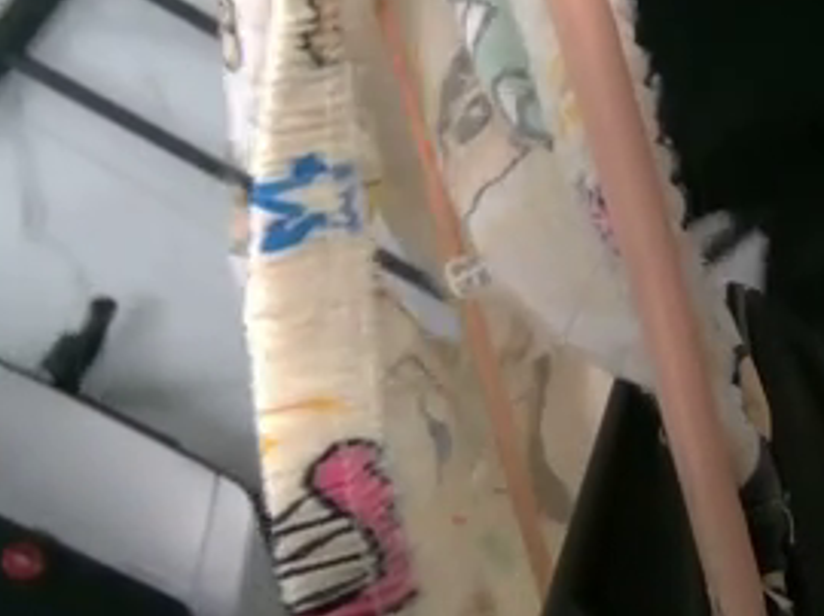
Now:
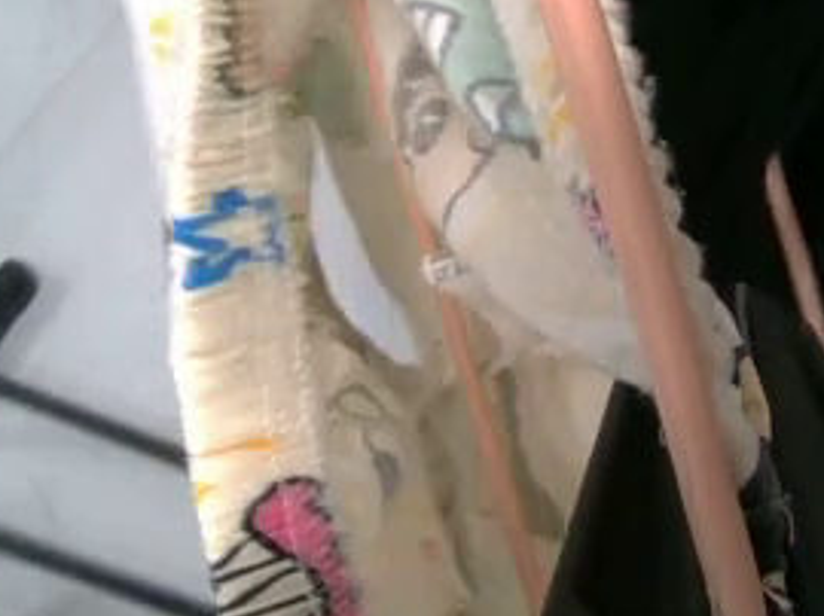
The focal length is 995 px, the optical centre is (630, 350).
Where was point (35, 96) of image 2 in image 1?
out of view
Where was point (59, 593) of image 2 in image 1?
[167, 170]
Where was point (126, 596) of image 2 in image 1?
[229, 184]
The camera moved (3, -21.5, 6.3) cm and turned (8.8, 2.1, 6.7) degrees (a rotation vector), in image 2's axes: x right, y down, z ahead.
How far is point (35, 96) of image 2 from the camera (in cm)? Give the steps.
Same point in image 1: out of view, so can't triangulate
Depth ≈ 117.3 cm
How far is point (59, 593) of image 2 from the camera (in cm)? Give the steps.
Same point in image 1: (167, 170)
Lens distortion: small
Without the rotation = (167, 170) rotated by (-8.8, -2.1, -6.7) degrees = (118, 380)
Parallax in y = 380 − 593 = -213 px
Pixels from centre = 380 − 350 = 30 px
Depth = (focal length × move down − pixels from centre × move ahead) / parallax = (995 × (-21.5) − 30 × 6.3) / (-213) = (-21392.5 − 189) / (-213) = -21581.5 / (-213) = 101.3 cm
